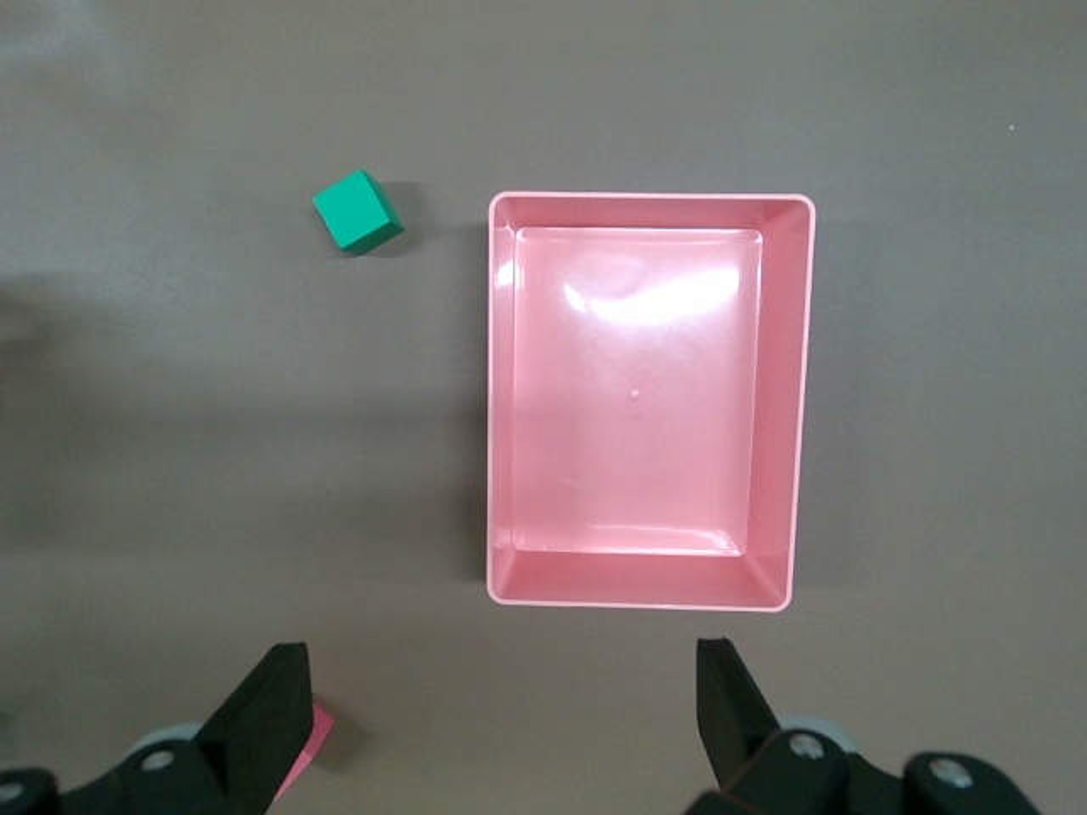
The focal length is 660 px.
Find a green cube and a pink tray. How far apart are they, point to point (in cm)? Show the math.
Green cube: at (357, 211), depth ≈ 54.0 cm
Pink tray: at (651, 313), depth ≈ 58.9 cm
Gap across the image ≈ 26.1 cm
Depth gap = 58.9 - 54.0 = 4.9 cm
Straight-line distance = sqrt(gap across the image^2 + depth gap^2) = sqrt(26.1^2 + 4.9^2) = 26.6 cm
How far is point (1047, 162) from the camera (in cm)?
55.8
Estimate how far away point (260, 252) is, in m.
0.598
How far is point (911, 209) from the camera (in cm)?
56.8
